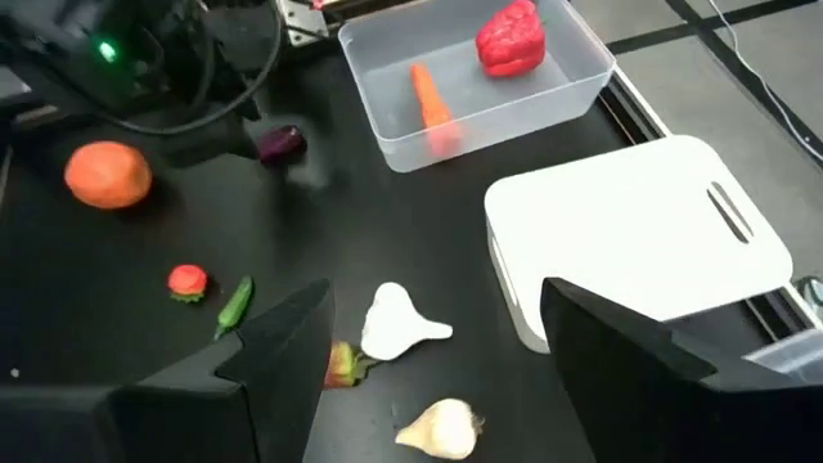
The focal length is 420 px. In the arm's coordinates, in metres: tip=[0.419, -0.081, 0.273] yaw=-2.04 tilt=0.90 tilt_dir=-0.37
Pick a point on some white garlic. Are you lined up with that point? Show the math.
White garlic: pixel (395, 328)
Where the gripper would land if it went straight down: (463, 418)
Gap right in the picture ≈ -0.051 m
Gap up in the picture ≈ 0.069 m
Picture right, in the arm's axes = (cos(yaw), sin(yaw)) = (cos(-2.04), sin(-2.04)) = (-0.452, -0.892)
Picture up, in the arm's axes = (-sin(yaw), cos(yaw)) = (0.892, -0.452)
Move = gap right × picture right + gap up × picture up = -0.051 × (-0.452, -0.892) + 0.069 × (0.892, -0.452) = (0.085, 0.014) m
Goal = tip + move = (0.419, -0.081) + (0.085, 0.014) = (0.504, -0.067) m
Length of the move = √(0.085² + 0.014²) = 0.086 m
Lined up (within 0.02 m)? 0.086 ≥ 0.02, so no
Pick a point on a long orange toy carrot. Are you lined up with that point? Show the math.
Long orange toy carrot: pixel (444, 136)
Where the gripper would land if it went straight down: (463, 418)
Gap right in the picture ≈ -0.002 m
Gap up in the picture ≈ 0.257 m
Picture right, in the arm's axes = (cos(yaw), sin(yaw)) = (cos(-2.04), sin(-2.04)) = (-0.452, -0.892)
Picture up, in the arm's axes = (-sin(yaw), cos(yaw)) = (0.892, -0.452)
Move = gap right × picture right + gap up × picture up = -0.002 × (-0.452, -0.892) + 0.257 × (0.892, -0.452) = (0.230, -0.114) m
Goal = tip + move = (0.419, -0.081) + (0.230, -0.114) = (0.649, -0.195) m
Length of the move = √(0.230² + (-0.114)²) = 0.257 m
Lined up (within 0.02 m)? 0.257 ≥ 0.02, so no
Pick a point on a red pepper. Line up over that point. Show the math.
Red pepper: pixel (509, 40)
Where the gripper would land if it went straight down: (463, 418)
Gap right in the picture ≈ 0.077 m
Gap up in the picture ≈ 0.381 m
Picture right, in the arm's axes = (cos(yaw), sin(yaw)) = (cos(-2.04), sin(-2.04)) = (-0.452, -0.892)
Picture up, in the arm's axes = (-sin(yaw), cos(yaw)) = (0.892, -0.452)
Move = gap right × picture right + gap up × picture up = 0.077 × (-0.452, -0.892) + 0.381 × (0.892, -0.452) = (0.305, -0.241) m
Goal = tip + move = (0.419, -0.081) + (0.305, -0.241) = (0.724, -0.322) m
Length of the move = √(0.305² + (-0.241)²) = 0.389 m
Lined up before moving (within 0.02 m)? 0.389 ≥ 0.02, so no
